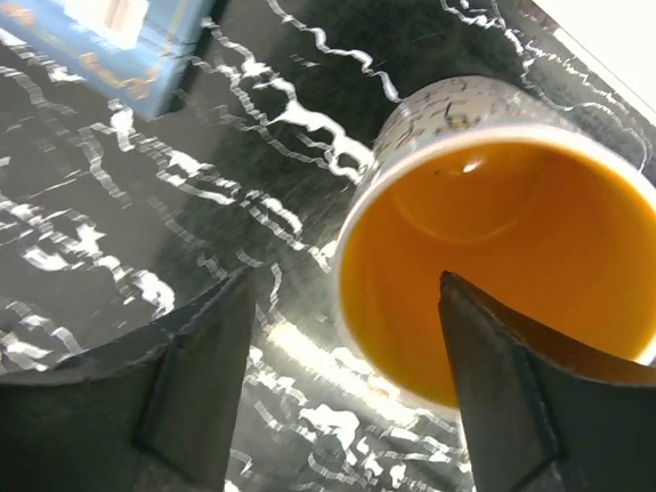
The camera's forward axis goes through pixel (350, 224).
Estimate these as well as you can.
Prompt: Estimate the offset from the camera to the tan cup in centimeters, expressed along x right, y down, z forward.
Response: (6.6, -1.7, 21.6)

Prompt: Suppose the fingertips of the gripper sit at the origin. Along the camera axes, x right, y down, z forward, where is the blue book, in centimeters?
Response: (-10.4, -11.4, 5.0)

